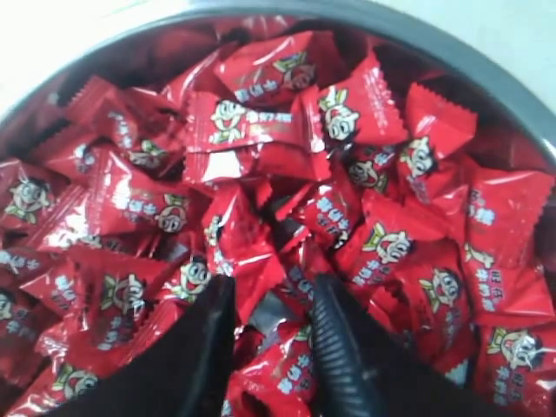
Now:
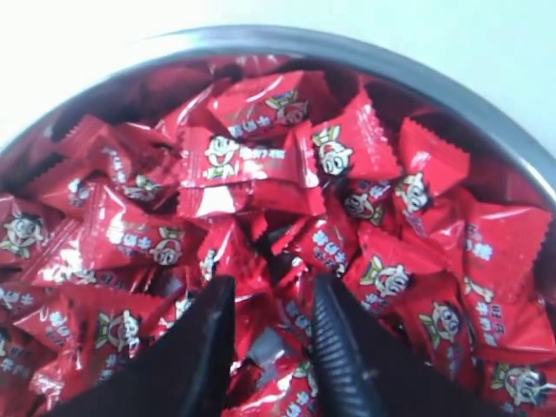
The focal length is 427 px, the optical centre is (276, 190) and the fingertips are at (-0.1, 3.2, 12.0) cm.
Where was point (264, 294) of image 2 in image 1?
[267, 259]
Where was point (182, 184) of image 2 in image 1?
[187, 149]
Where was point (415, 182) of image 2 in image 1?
[421, 146]
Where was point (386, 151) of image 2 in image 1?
[392, 115]
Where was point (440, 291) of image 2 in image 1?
[441, 257]
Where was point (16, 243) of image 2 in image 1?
[21, 208]
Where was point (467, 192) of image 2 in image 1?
[471, 159]
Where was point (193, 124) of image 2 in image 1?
[199, 89]
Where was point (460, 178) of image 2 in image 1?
[467, 140]
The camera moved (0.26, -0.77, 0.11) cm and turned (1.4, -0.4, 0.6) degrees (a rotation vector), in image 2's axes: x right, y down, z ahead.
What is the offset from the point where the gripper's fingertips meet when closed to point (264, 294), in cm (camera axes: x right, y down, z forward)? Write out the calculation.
Same point in image 1: (267, 259)
Lens distortion: small
Corrected for the turn = (267, 259) rotated by (-1.4, 0.4, -0.6) degrees = (271, 270)
Shift in y = 270 - 294 = -24 px
Pixels from centre = 270 - 190 = 80 px
Depth = (focal length * move down - pixels from centre * move ahead) / shift = (427 * (-0.77) - 80 * 0.11) / (-24) = (-328.79 - 8.8) / (-24) = -337.59 / (-24) = 14.1 cm
Right of the camera = (x - centre x) * depth / focal length = (264 - 276) * 14.1 / 427 = -0.4 cm
Down from the camera = (y - centre y) * depth / focal length = (294 - 190) * 14.1 / 427 = 3.4 cm
From the fingertips = (right, down, depth) - fingertips = (-0.4, 3.4, 14.1) - (-0.1, 3.2, 12.0) = (-0.3, 0.2, 2.1) cm
Would closing now pinch that exact spot? no
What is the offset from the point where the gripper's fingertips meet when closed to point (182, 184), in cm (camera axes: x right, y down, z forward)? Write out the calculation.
Same point in image 1: (187, 149)
Lens distortion: small
Corrected for the turn = (187, 149) rotated by (-1.4, 0.4, -0.6) degrees = (190, 160)
Shift in y = 160 - 184 = -24 px
Pixels from centre = 160 - 190 = -30 px
Depth = (focal length * move down - pixels from centre * move ahead) / shift = (427 * (-0.77) - (-30) * 0.11) / (-24) = (-328.79 - (-3.3)) / (-24) = -325.49 / (-24) = 13.6 cm
Right of the camera = (x - centre x) * depth / focal length = (182 - 276) * 13.6 / 427 = -3.0 cm
Down from the camera = (y - centre y) * depth / focal length = (184 - 190) * 13.6 / 427 = -0.2 cm
From the fingertips = (right, down, depth) - fingertips = (-3.0, -0.2, 13.6) - (-0.1, 3.2, 12.0) = (-2.9, -3.4, 1.6) cm
Would closing now pinch that exact spot? no
